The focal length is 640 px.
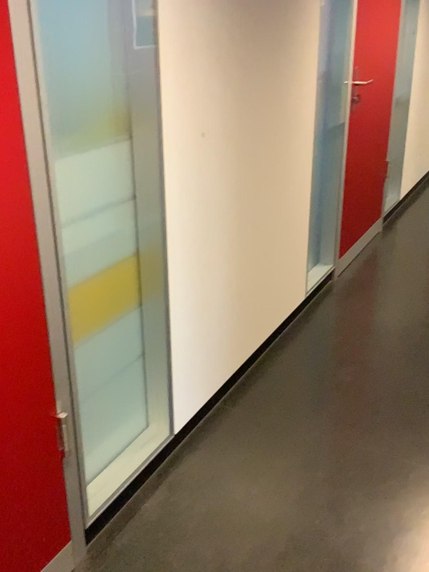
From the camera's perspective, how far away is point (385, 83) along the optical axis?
152 inches

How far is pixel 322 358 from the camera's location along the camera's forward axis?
281 centimetres

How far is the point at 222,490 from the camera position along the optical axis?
2038 millimetres

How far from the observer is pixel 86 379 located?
1805 millimetres

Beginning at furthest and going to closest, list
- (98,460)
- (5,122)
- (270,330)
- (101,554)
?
(270,330) → (98,460) → (101,554) → (5,122)

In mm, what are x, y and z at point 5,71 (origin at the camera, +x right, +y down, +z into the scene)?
(-409, -419, 1235)

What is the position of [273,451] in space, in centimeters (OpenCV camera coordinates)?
(20, 57, 222)

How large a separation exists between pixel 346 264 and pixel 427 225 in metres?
1.01

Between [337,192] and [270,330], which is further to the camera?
[337,192]

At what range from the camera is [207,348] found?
7.54 ft

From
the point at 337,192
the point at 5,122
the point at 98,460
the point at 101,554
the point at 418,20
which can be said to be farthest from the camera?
the point at 418,20

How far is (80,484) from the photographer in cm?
171

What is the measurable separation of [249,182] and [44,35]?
106 cm

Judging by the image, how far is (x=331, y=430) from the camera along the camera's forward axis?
2318 millimetres

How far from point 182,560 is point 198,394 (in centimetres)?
64

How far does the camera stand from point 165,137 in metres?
1.79

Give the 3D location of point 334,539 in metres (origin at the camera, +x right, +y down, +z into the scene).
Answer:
(0.34, 0.71, 1.84)

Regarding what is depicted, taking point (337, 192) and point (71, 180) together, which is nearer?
point (71, 180)

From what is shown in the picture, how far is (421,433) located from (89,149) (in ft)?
4.94

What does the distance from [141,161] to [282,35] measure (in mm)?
896

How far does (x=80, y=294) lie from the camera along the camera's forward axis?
5.67 feet

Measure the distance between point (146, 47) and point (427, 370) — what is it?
1.75 meters

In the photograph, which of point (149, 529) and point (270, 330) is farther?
point (270, 330)
